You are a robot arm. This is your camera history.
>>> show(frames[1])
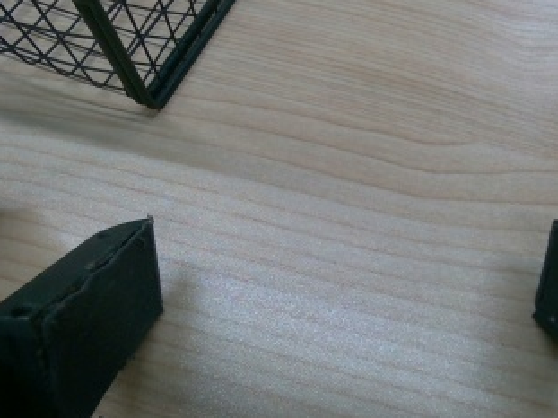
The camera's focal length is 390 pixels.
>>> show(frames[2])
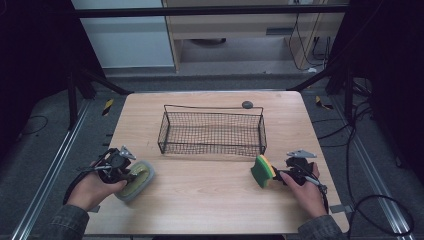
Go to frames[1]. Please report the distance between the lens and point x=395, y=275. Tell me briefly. Around 9.8 cm.
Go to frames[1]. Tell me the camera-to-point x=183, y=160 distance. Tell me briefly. Point x=183, y=160 sits about 11.9 cm away.
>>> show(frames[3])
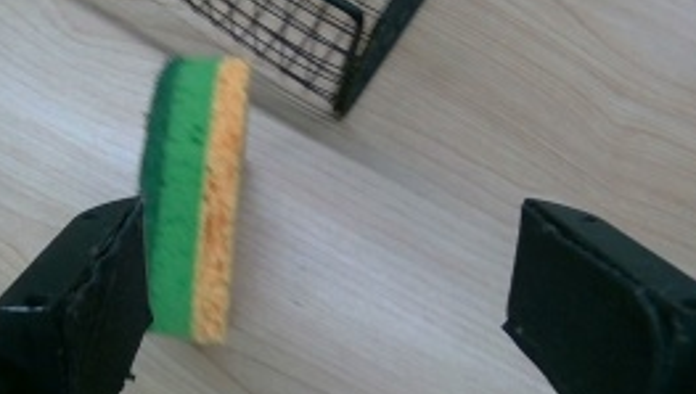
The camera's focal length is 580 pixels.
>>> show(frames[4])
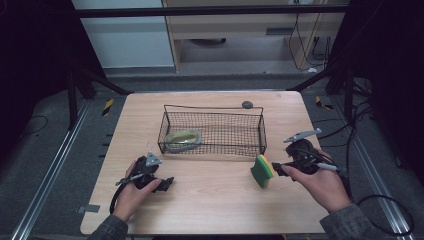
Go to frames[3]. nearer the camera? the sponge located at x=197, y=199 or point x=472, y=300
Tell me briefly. The sponge located at x=197, y=199 sits closer.
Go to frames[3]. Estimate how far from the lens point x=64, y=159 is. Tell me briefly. It's roughly 24.0 cm from the lens.
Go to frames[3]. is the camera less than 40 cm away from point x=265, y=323 yes
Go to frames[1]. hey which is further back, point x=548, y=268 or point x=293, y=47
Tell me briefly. Point x=293, y=47 is more distant.
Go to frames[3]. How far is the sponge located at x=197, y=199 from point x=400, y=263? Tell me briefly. It comes to 12.5 cm.
